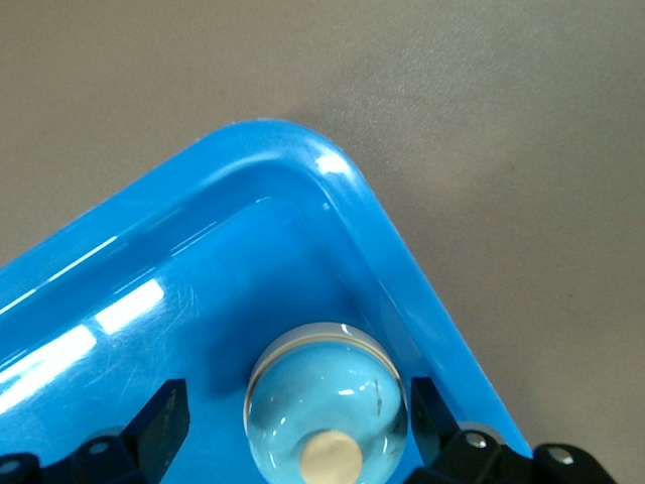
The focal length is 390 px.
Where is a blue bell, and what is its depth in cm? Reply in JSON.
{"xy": [328, 398], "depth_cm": 12.7}
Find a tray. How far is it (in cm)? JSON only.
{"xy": [423, 292], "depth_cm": 13.0}
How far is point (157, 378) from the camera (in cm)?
15.9
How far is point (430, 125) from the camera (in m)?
0.16
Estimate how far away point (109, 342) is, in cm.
15.7
